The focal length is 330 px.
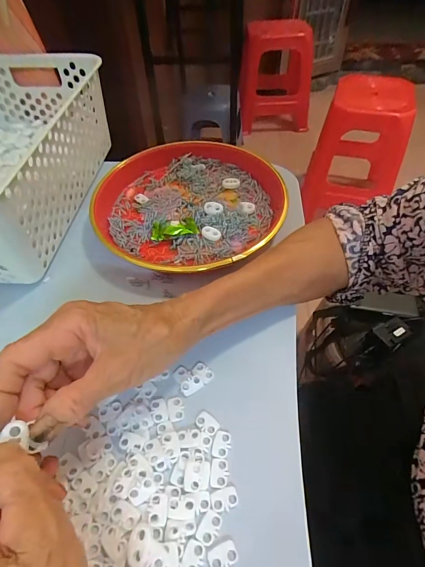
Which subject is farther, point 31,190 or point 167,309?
point 31,190

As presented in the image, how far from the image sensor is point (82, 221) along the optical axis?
1.348 ft

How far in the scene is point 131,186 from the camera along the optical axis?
0.433m

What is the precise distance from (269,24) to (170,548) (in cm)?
251.7

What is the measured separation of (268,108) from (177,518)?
7.641 feet

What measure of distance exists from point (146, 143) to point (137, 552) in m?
2.602

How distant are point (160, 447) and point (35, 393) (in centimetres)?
9.4

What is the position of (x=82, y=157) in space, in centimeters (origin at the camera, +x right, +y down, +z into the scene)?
(-16.2, -15.7, 41.3)

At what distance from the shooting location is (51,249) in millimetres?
353

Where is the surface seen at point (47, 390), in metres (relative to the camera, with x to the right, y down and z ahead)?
(-0.111, 0.072, 0.223)

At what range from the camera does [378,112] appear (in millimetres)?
1202

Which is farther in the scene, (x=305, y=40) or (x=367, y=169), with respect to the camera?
(x=305, y=40)

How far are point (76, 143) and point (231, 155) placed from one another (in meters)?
0.194

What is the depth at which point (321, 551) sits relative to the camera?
0.339 m

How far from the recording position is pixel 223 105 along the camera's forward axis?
177.9 centimetres

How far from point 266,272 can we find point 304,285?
44 mm

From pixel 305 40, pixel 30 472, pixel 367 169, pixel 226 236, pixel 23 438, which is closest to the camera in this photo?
pixel 30 472

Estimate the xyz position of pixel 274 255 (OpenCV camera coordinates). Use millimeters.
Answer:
(54, -24, 288)

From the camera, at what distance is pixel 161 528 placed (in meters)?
0.212

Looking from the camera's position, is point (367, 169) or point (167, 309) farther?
point (367, 169)

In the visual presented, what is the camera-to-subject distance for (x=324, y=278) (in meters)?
0.299

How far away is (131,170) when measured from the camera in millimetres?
434

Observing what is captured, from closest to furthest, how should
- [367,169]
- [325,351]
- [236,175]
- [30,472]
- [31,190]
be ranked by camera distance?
[30,472], [31,190], [236,175], [325,351], [367,169]
